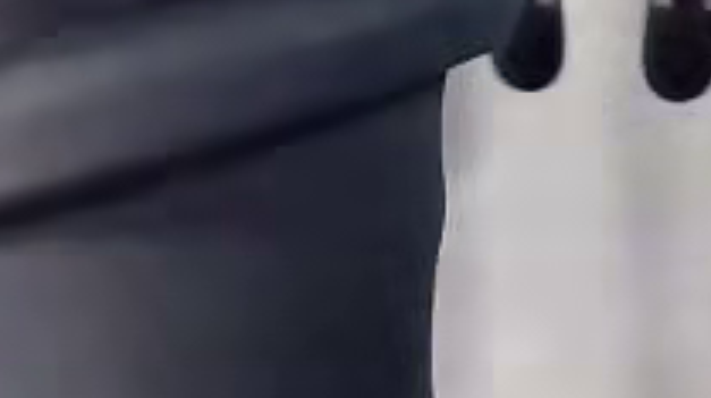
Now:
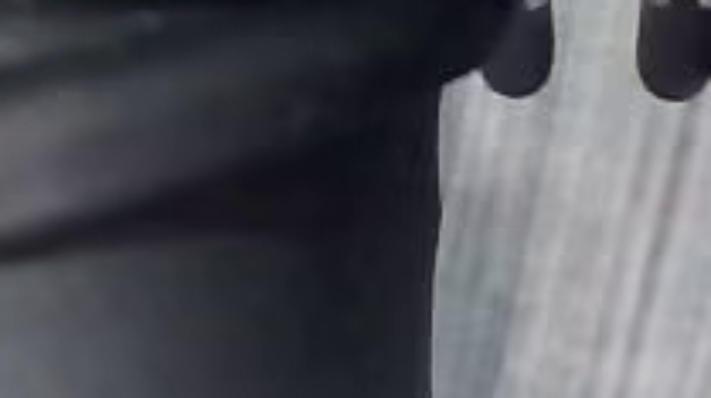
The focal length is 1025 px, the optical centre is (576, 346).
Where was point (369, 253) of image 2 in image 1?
on the gripper
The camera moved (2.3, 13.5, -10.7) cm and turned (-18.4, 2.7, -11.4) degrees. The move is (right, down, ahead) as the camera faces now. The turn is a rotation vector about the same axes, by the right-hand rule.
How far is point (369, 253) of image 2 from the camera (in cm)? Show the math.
In image 1: it moves with the camera, so can't triangulate
Depth ≈ 6.0 cm
